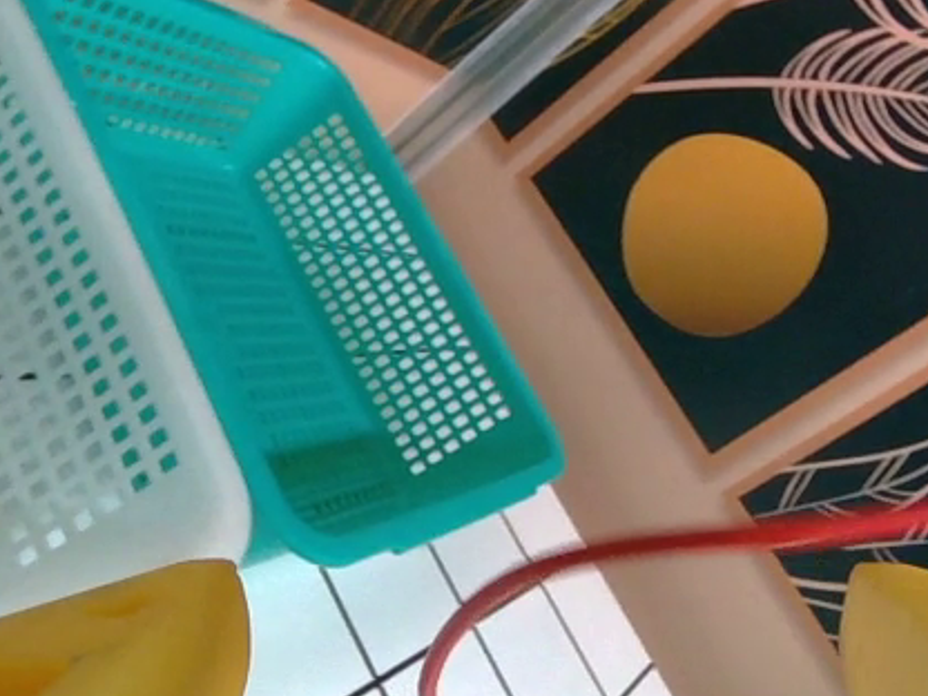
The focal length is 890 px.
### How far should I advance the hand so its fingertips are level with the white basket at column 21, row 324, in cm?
24.2 centimeters

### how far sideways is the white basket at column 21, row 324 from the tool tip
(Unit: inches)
left: 8.2 inches

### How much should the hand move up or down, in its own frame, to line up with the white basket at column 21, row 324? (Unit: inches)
down: 4.0 inches

